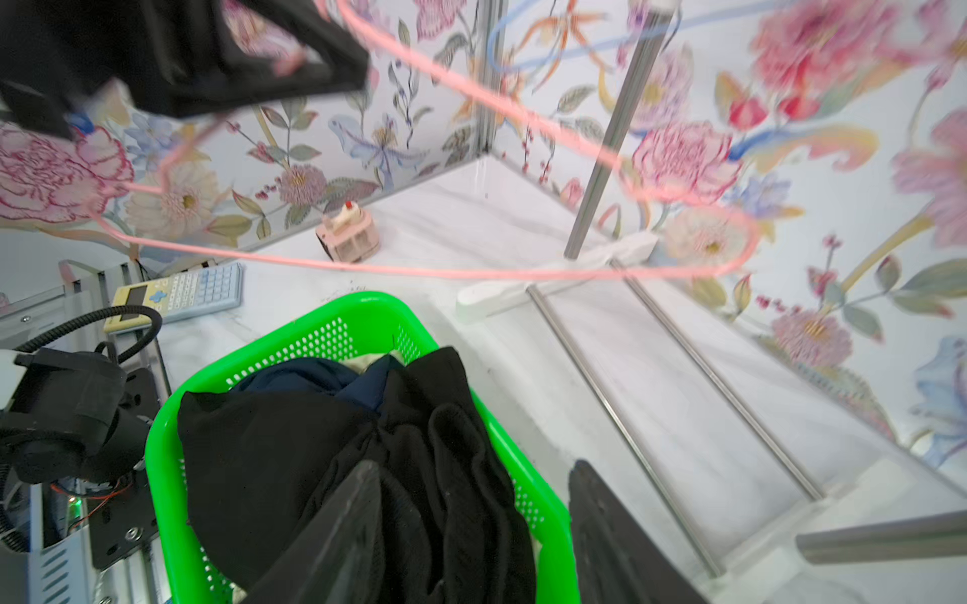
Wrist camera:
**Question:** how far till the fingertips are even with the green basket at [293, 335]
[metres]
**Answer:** About 0.256 metres.

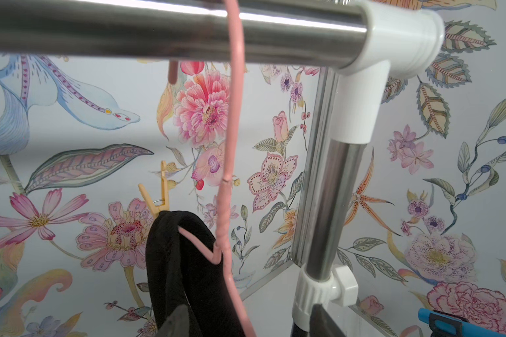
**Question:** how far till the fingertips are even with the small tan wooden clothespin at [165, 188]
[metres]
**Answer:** About 0.300 metres.

